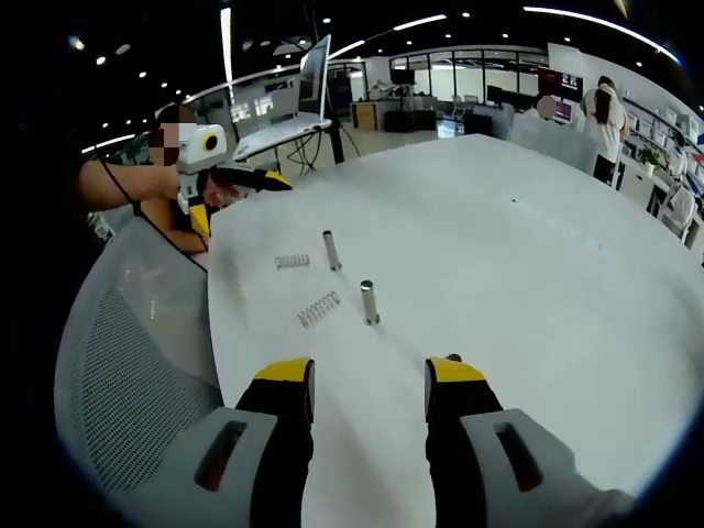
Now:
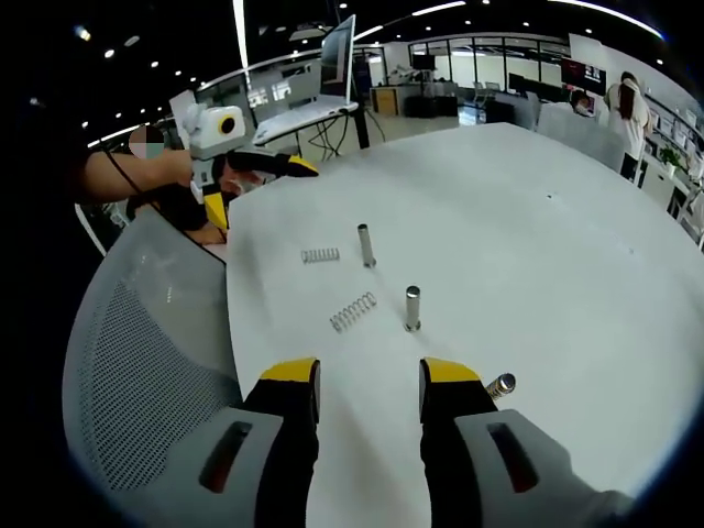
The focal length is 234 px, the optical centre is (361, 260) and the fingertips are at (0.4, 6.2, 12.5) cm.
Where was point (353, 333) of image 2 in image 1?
[320, 328]
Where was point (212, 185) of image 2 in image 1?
[197, 197]
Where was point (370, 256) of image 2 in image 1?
[335, 260]
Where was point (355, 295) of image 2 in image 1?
[321, 294]
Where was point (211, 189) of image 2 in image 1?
[196, 201]
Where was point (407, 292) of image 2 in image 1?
[361, 285]
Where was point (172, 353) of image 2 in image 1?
[157, 359]
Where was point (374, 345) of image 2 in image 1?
[338, 338]
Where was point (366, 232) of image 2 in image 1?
[331, 238]
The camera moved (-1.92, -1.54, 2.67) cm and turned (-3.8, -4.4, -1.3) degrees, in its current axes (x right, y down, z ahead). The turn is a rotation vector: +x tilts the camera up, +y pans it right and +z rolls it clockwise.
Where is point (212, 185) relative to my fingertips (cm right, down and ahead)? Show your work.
In image 1: (197, 197)
Lens distortion: too large to triangulate
Depth by eye ≈ 23.5 cm
Right of the camera ≈ -18.4 cm
Down from the camera ≈ -9.3 cm
Offset = (right, down, depth) - fingertips = (-18.4, -9.3, 23.5) - (0.4, 6.2, 12.5) = (-18.8, -15.5, 11.0) cm
Is that point where the fingertips would close? no
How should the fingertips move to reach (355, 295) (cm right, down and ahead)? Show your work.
In image 1: (321, 294)
Lens distortion: too large to triangulate
Depth by eye ≈ 26.1 cm
Right of the camera = (x - centre x) * depth / focal length = (355 - 361) * 26.1 / 234 = -0.7 cm
Down from the camera = (y - centre y) * depth / focal length = (295 - 260) * 26.1 / 234 = 3.9 cm
Offset = (right, down, depth) - fingertips = (-0.7, 3.9, 26.1) - (0.4, 6.2, 12.5) = (-1.1, -2.3, 13.6) cm
Is that point where the fingertips would close? no
